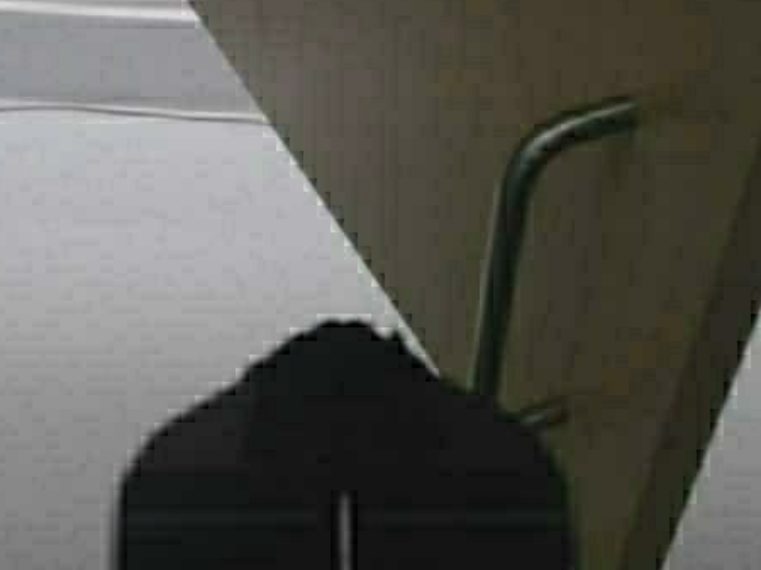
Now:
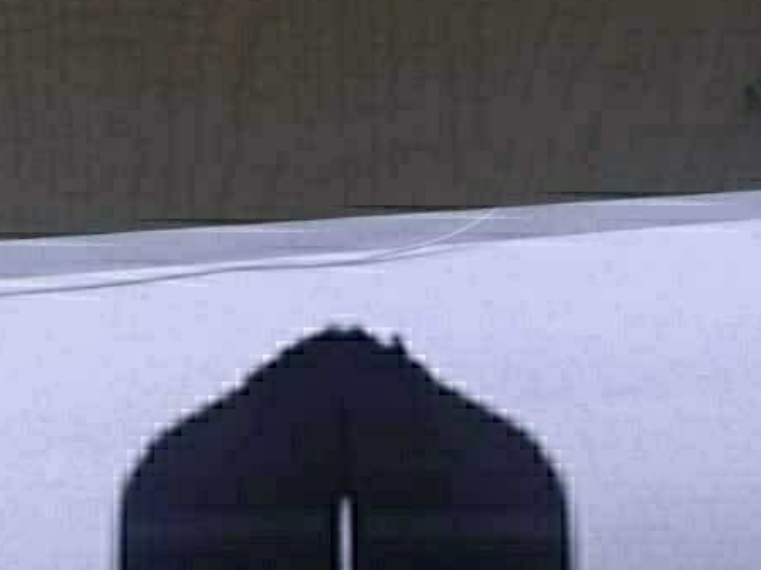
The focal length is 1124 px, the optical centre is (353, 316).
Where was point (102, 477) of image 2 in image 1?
[351, 266]
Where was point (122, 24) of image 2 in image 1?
out of view
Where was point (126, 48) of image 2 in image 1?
out of view
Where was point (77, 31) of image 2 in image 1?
out of view
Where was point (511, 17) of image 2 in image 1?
out of view
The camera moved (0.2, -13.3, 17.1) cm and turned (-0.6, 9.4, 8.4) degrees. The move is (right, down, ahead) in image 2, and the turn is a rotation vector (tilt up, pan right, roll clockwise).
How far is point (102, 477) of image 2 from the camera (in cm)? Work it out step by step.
Same point in image 1: (351, 266)
Lens distortion: small
With the camera's turn undone = (351, 266) rotated by (0.6, -9.4, -8.4) degrees = (157, 268)
Shift in y = 268 - 477 = -209 px
Pixels from centre = 268 - 316 = -48 px
Depth = (focal length * move down - pixels from centre * move ahead) / shift = (1124 * (-13.3) - (-48) * 17.1) / (-209) = (-14949.2 - (-820.8)) / (-209) = -14128.4 / (-209) = 67.6 cm
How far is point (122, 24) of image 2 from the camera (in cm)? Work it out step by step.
Same point in image 1: out of view, so can't triangulate
Depth ≈ 34.1 cm
